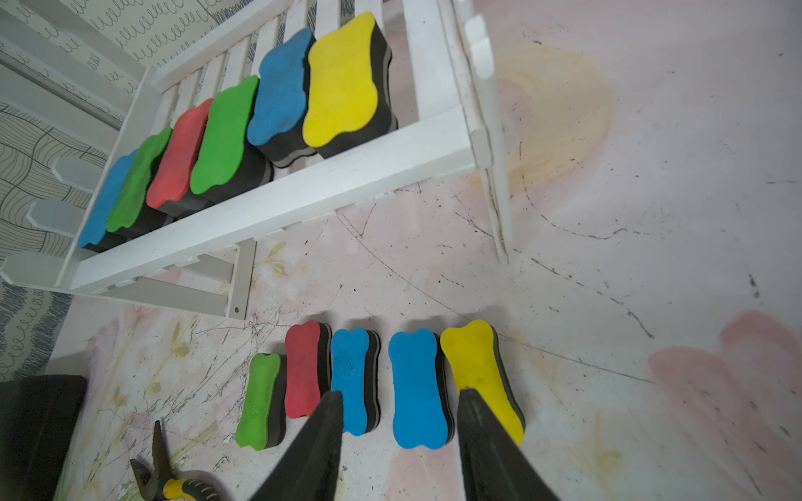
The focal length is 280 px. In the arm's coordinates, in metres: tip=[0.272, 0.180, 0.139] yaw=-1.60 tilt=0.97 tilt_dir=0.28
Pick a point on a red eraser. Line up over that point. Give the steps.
Red eraser: pixel (307, 341)
Where the gripper would land: (470, 397)
Error right in the image ~ -0.135 m
Error up in the image ~ 0.038 m
Image right, in the arm's axes = (cos(yaw), sin(yaw)) = (cos(-1.60), sin(-1.60)) = (-0.029, -1.000)
Image up, in the arm's axes = (-sin(yaw), cos(yaw)) = (1.000, -0.029)
Move = error right * image right + error up * image up = -0.135 * (-0.029, -1.000) + 0.038 * (1.000, -0.029) = (0.042, 0.134) m
New position = tip + move = (0.272, 0.180) + (0.042, 0.134) = (0.314, 0.314) m
Distance to move = sqrt(0.042**2 + 0.134**2) = 0.140 m
Already lined up (within 0.02 m)? 0.140 >= 0.02, so no
